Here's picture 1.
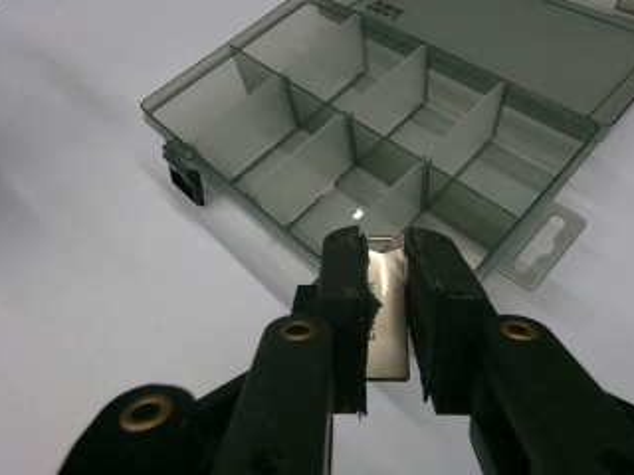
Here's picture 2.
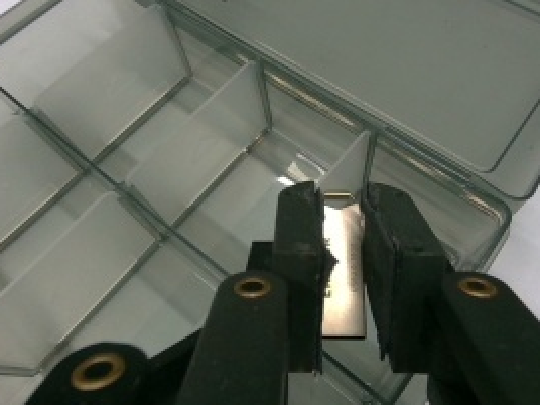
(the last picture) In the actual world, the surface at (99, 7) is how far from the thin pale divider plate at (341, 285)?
Roughly 17.1cm.
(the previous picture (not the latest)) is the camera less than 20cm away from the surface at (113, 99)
no
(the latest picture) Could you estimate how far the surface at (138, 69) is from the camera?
It's roughly 17.8cm from the lens.
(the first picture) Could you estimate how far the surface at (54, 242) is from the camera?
I'd estimate 25.7cm.
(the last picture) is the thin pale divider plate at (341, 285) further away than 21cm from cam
no
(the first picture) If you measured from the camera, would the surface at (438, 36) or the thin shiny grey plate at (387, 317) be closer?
That would be the thin shiny grey plate at (387, 317).
